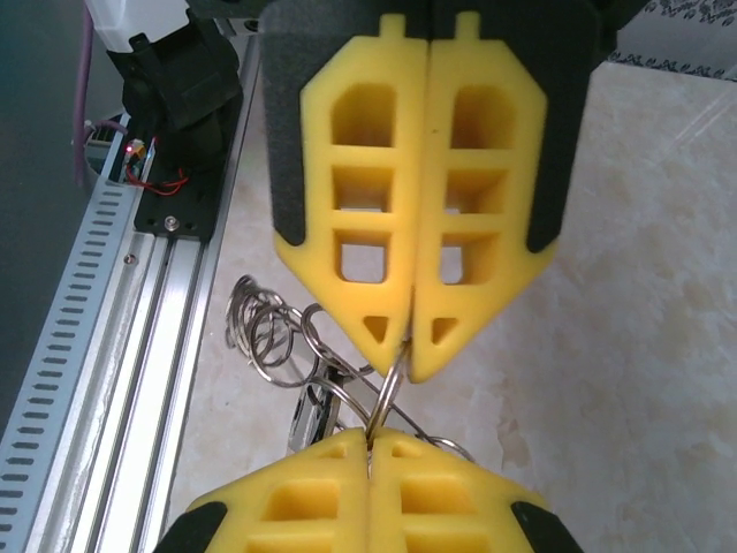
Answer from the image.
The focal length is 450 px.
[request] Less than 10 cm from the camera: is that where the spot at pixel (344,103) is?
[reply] Yep.
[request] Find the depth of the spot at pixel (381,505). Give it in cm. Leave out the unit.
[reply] 6.3
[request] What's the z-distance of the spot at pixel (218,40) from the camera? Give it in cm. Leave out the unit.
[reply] 35.1
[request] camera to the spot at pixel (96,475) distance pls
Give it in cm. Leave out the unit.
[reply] 33.9
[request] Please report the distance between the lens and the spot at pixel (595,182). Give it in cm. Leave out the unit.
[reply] 53.1
